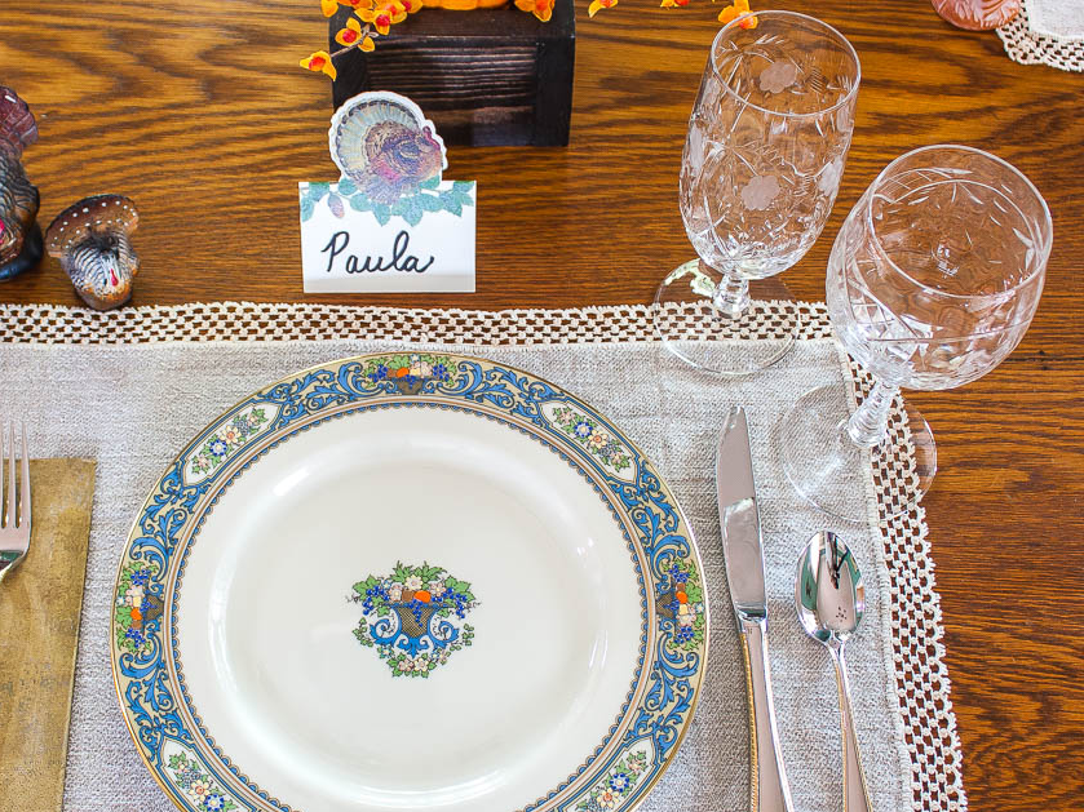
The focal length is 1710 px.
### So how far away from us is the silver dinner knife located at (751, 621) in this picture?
0.761 m

